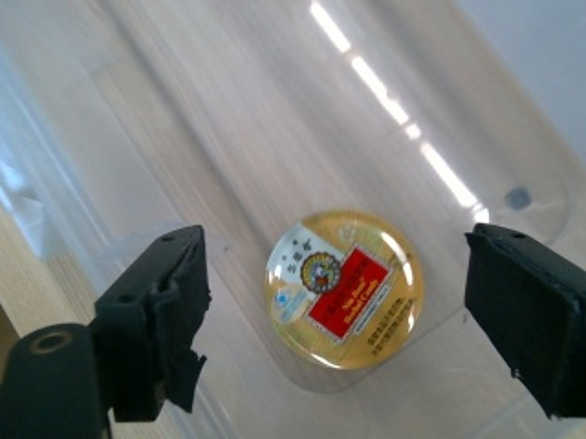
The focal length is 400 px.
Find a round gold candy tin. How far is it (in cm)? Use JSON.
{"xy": [343, 282], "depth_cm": 17.2}
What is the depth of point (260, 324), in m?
0.197
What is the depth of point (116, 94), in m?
0.214
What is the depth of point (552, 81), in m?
0.210
